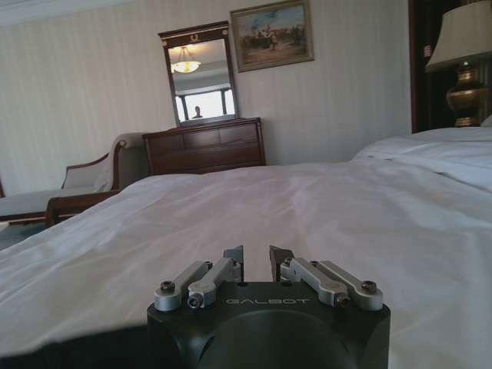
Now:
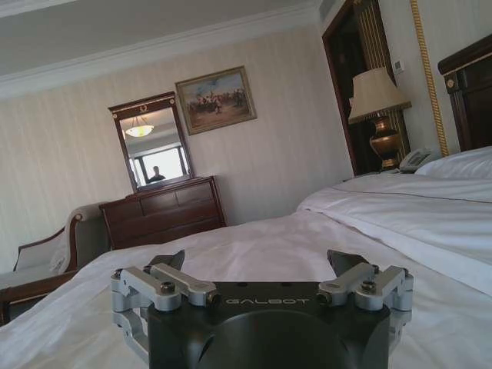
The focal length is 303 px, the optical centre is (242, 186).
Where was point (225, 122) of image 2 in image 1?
[279, 61]
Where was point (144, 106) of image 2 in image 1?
[195, 35]
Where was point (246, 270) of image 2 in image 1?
[315, 200]
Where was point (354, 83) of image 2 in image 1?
[444, 20]
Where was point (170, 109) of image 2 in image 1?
[222, 41]
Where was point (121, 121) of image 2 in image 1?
[170, 50]
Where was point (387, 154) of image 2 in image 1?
[464, 111]
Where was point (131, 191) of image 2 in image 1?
[174, 125]
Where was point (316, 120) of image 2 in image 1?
[380, 68]
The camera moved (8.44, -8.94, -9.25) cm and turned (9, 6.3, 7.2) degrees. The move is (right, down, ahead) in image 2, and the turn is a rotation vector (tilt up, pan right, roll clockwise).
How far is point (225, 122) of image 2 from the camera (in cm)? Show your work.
Match in image 1: (279, 61)
Lens distortion: small
With the camera's turn undone = (279, 61) rotated by (-9, -6.3, -7.2) degrees = (232, 113)
Disparity in y = 113 - 122 = -9 px, too small to triangulate
Estimated depth ≈ 335.9 cm
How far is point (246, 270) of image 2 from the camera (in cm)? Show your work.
Match in image 1: (315, 200)
Lens distortion: small
With the camera's turn undone = (315, 200) rotated by (-9, -6.3, -7.2) degrees = (286, 240)
Disparity in x = 286 - 246 = 40 px
Pixels from centre = 286 - 242 = 44 px
Depth = (focal length × move right - pixels from centre × move ahead) / disparity = (303 × 8.44 - 44 × (-9.25)) / 40 = (2557.32 - (-407)) / 40 = 2964.32 / 40 = 74.1 cm
